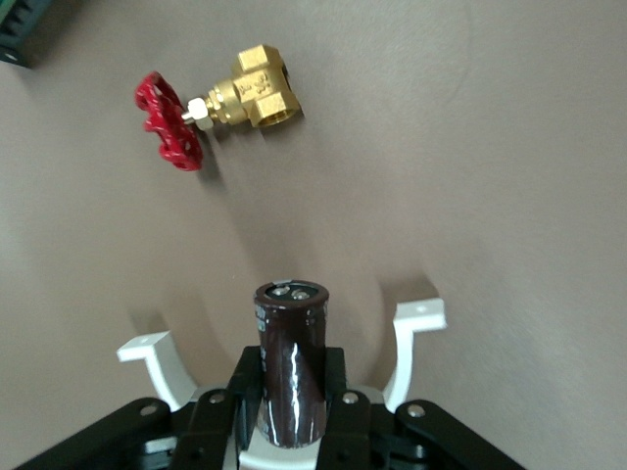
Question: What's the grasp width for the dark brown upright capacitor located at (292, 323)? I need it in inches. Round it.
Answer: Best guess: 1 in.

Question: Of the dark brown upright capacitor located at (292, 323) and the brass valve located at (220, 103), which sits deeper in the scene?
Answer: It's the brass valve.

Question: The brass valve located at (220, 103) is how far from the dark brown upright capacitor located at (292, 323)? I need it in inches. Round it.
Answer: Around 5 in, point to point.

